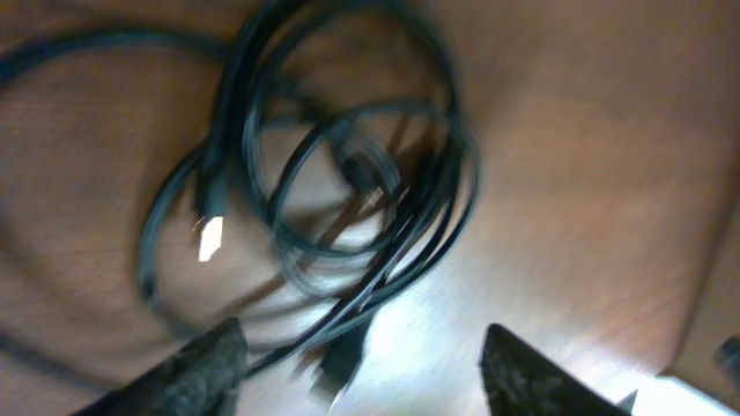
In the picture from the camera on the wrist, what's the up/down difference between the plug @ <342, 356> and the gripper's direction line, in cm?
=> down by 9.0
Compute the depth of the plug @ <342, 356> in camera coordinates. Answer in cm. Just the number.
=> 20.4
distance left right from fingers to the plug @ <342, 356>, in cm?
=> left by 1.5
